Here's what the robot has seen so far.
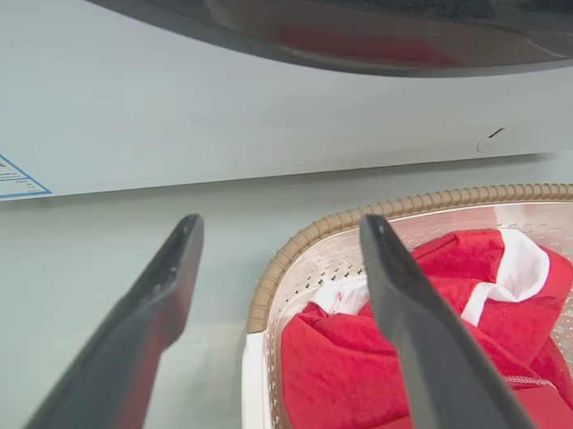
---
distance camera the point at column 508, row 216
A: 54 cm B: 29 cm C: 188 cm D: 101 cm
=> B
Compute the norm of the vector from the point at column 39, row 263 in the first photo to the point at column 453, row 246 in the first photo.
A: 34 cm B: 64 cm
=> A
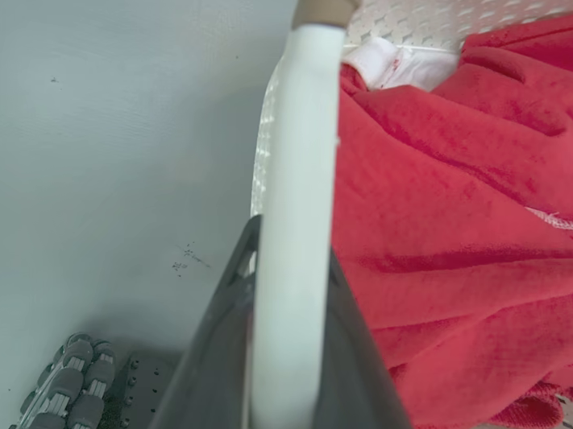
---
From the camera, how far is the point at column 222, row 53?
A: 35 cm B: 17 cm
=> A
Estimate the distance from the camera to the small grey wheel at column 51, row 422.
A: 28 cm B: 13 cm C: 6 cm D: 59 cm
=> A
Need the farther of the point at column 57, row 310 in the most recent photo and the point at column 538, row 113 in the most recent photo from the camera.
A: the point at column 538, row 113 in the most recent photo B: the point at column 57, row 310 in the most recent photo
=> B
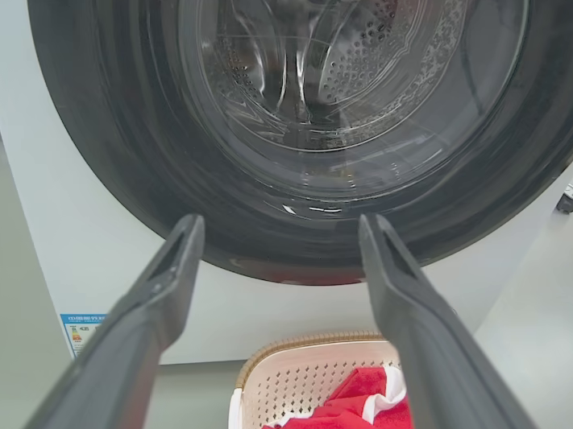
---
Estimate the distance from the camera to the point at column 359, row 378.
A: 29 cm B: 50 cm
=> B
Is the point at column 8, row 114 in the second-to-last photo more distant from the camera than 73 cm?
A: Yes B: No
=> B
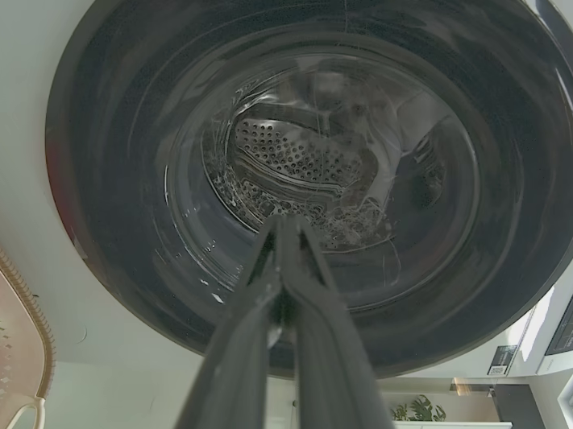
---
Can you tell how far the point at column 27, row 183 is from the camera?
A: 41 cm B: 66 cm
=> A
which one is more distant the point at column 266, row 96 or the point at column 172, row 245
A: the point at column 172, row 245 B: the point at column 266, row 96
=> A
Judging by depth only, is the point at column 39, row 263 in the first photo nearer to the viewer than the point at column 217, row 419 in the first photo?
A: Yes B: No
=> B
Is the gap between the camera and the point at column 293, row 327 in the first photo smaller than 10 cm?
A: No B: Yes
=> A
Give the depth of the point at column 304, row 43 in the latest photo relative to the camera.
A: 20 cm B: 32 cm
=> B
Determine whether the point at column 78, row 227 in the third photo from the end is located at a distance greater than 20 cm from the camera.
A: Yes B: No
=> A
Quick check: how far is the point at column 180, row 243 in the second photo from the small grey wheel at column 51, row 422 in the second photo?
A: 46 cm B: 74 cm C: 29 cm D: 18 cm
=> D
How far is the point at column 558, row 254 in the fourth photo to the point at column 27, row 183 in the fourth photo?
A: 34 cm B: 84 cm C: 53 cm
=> C
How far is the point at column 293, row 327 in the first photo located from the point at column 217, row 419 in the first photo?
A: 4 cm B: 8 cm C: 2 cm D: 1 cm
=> B
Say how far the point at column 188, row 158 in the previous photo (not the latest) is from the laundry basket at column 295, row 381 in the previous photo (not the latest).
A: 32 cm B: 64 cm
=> A
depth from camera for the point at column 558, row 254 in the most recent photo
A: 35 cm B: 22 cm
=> A
